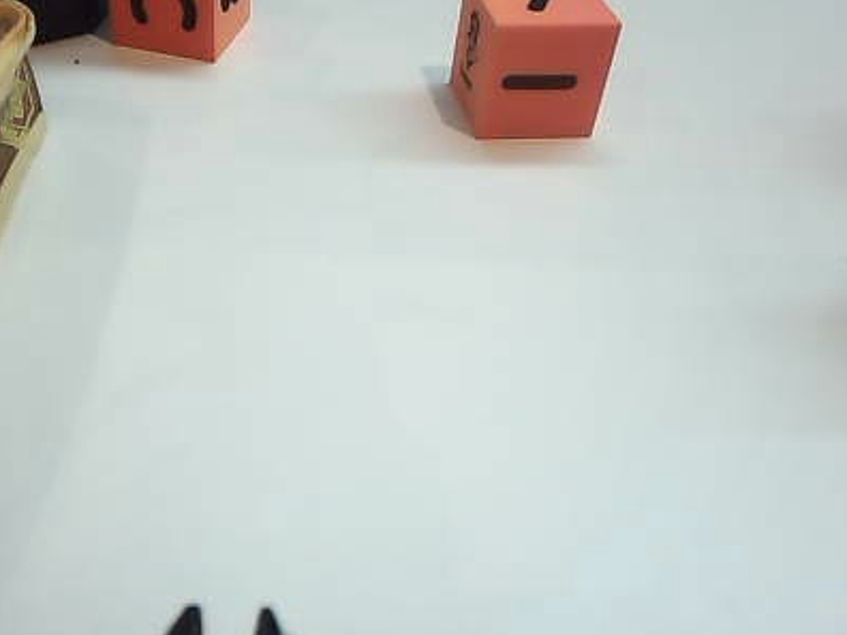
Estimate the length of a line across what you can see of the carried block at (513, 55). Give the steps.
Real size ≈ 6.6 cm
Endpoints: (454, 55), (612, 55)
Size in the image = 612 − 454 = 158 px
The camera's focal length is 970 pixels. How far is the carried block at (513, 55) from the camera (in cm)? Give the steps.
Distance from the camera = focal length × real size / size in the image = 970 × 6.6 / 158 = 40.5 cm
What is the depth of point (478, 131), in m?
0.400
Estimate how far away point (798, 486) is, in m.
0.266
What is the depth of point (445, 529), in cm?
24.8
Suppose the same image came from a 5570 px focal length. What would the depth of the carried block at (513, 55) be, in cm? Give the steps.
Distance from the camera = focal length × real size / size in the image = 5570 × 6.6 / 158 = 232.7 cm
